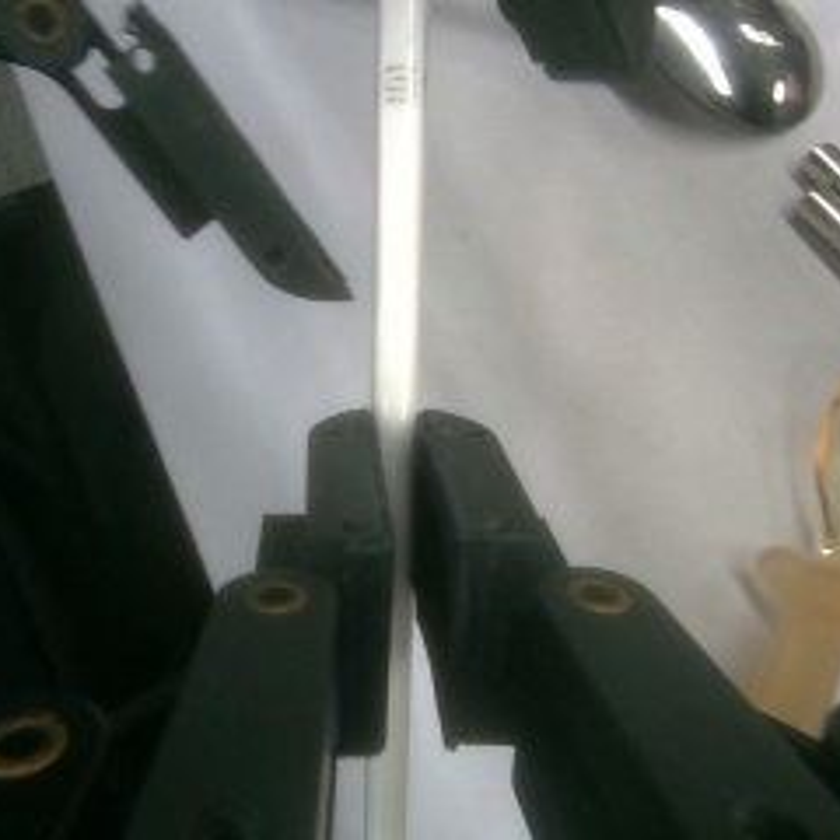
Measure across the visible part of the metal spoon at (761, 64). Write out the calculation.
Real size ≈ 3.8 cm
Opposite edges: (659, 64), (820, 64)
Size in pixels = 820 − 659 = 161 px
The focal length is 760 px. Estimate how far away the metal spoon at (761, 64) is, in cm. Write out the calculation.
Distance from the camera = focal length × real size ÷ size in pixels = 760 × 3.8 ÷ 161 = 17.9 cm
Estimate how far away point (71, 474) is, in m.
0.241
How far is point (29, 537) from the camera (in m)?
0.228
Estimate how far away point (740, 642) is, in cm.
15.4
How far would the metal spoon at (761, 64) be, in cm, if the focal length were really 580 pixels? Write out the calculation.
Distance from the camera = focal length × real size ÷ size in pixels = 580 × 3.8 ÷ 161 = 13.7 cm
